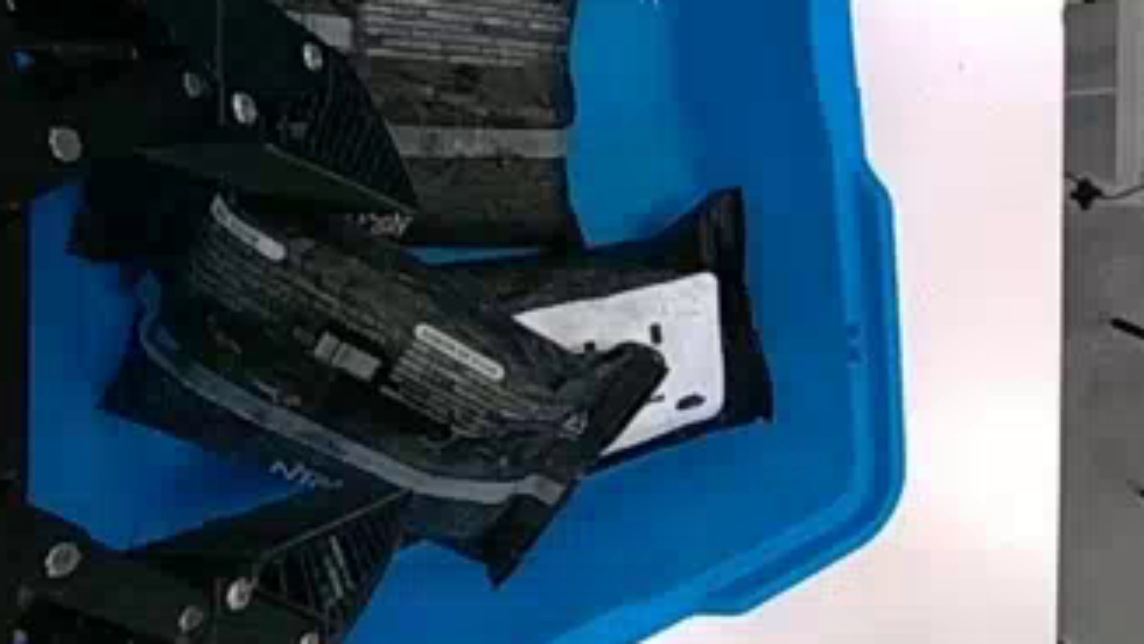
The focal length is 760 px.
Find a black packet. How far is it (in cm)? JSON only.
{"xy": [323, 362], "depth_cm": 17.8}
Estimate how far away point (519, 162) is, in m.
0.219
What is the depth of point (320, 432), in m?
0.188
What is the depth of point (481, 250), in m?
0.237
